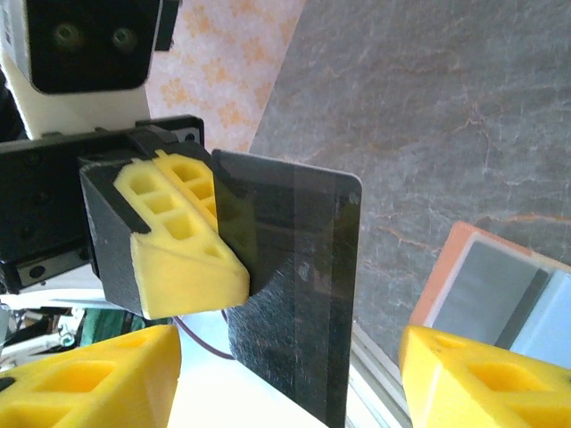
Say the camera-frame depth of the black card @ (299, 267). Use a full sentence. The distance from the camera to the black card @ (299, 267) comes out to 9.8 cm.
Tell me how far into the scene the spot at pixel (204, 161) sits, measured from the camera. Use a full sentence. In this image, the depth of the spot at pixel (204, 161) is roughly 14.4 cm.
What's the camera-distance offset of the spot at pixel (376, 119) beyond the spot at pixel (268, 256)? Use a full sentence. Seen from the camera, the spot at pixel (376, 119) lies further off than the spot at pixel (268, 256) by about 32.8 cm.
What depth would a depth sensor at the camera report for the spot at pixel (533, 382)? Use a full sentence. The spot at pixel (533, 382) is at a depth of 6.4 cm.
